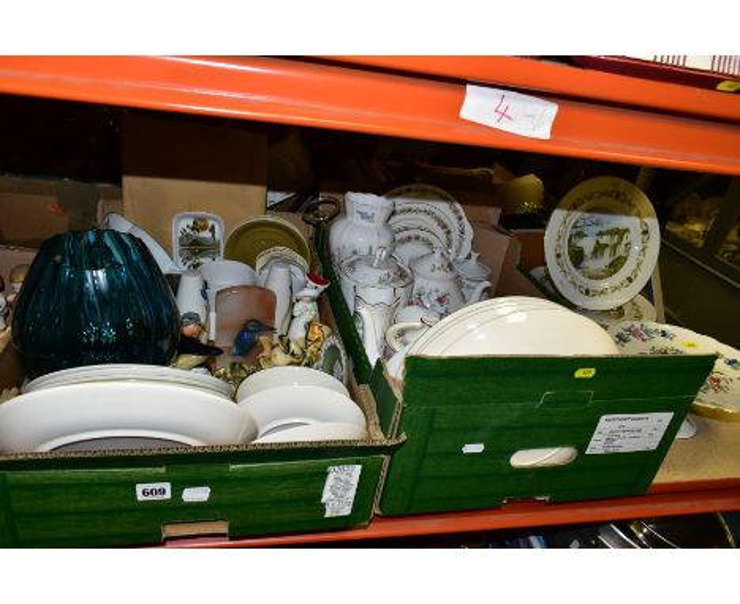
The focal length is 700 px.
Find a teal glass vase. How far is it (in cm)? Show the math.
Location: (94, 305)
Edges: (13, 312), (174, 299)
Span in pixels = √((174 - 13)² + (312 - 299)²) = 162 px
True span ≈ 22.7 cm
Depth = focal length · true span / span in pixels = 700 · 22.7 / 162 = 98.1 cm
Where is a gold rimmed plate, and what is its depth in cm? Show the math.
Location: (603, 244)
Edges: (587, 309), (615, 177)
Span in pixels = √((615 - 587)² + (309 - 177)²) = 135 px
True span ≈ 26.0 cm
Depth = focal length · true span / span in pixels = 700 · 26.0 / 135 = 134.8 cm
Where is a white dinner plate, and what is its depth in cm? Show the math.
Location: (130, 377)
Edges: (27, 383), (233, 388)
Span in pixels = √((233 - 27)² + (388 - 383)²) = 206 px
True span ≈ 25.6 cm
Depth = focal length · true span / span in pixels = 700 · 25.6 / 206 = 87.0 cm
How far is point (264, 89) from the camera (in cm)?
74.5
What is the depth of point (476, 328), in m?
0.99
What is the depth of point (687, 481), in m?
1.12
